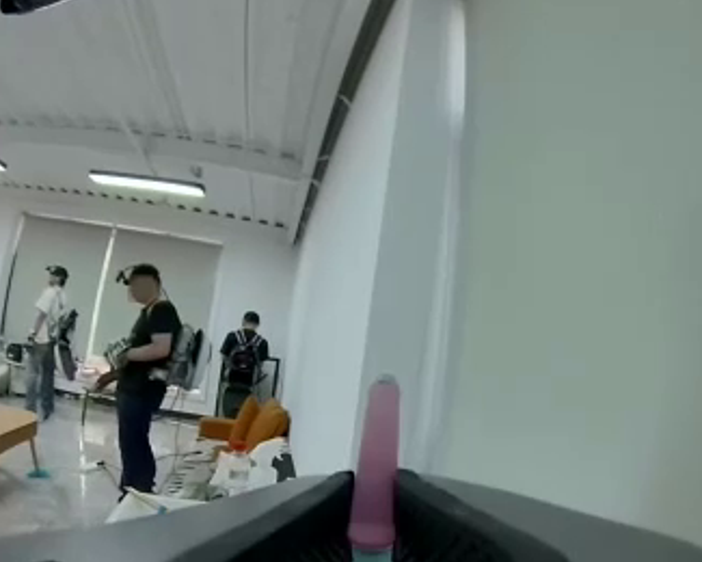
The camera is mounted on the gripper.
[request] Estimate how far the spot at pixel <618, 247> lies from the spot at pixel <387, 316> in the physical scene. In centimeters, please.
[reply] roughly 42.6 centimeters
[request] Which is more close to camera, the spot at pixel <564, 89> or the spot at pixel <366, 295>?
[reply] The spot at pixel <564, 89> is closest.
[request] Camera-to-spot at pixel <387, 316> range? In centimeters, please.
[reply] That's 64.7 centimeters.
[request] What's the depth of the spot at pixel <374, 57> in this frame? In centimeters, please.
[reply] Maybe 139.7 centimeters.
